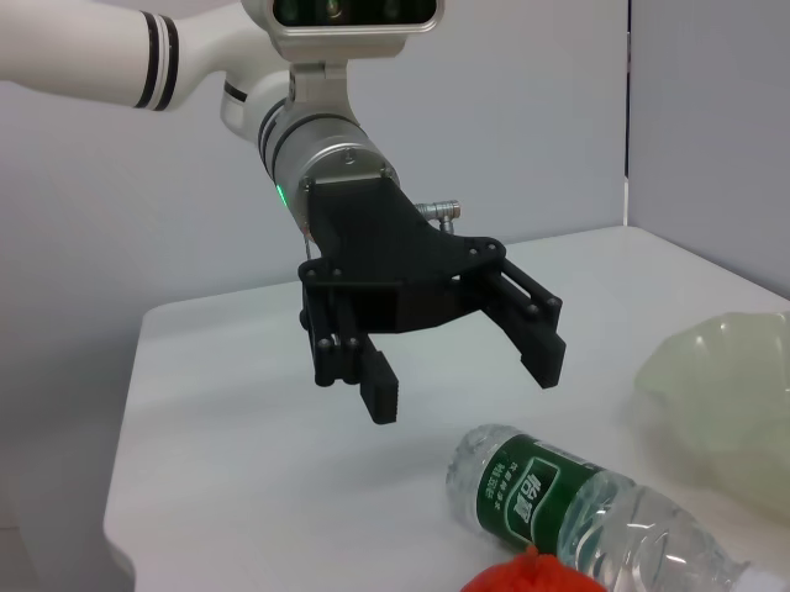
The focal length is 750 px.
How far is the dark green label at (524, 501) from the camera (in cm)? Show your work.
True size ≈ 5.6 cm
Opposite edges: (504, 540), (554, 448)
Size in pixels = sqrt((554 - 504)^2 + (540 - 448)^2) = 105 px
Distance = focal length * true size / size in pixels = 750 * 5.6 / 105 = 40.0 cm
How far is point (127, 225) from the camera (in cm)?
80.4
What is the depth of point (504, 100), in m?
0.854
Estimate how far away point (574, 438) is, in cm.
52.4
